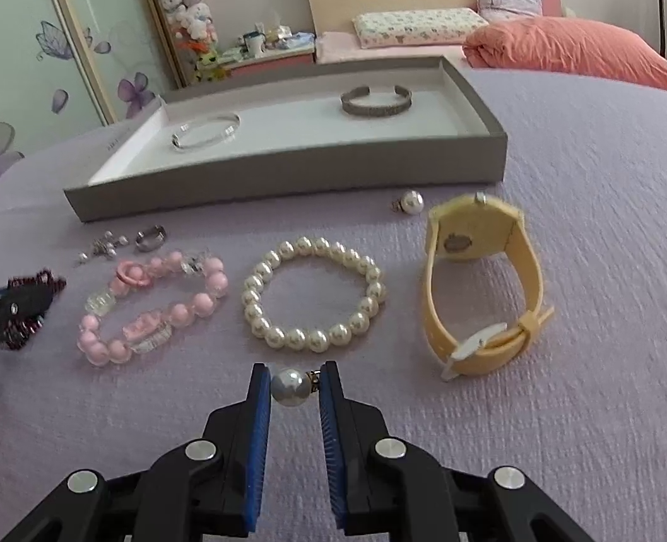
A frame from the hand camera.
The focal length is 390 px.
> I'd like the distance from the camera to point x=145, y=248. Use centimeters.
23.0 cm
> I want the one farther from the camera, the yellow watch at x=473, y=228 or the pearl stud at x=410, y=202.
The pearl stud
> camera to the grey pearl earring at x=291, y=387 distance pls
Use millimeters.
117 mm
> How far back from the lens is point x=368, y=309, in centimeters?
16.8 cm
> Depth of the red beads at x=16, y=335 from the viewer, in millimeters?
178 mm
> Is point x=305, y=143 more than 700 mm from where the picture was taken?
No
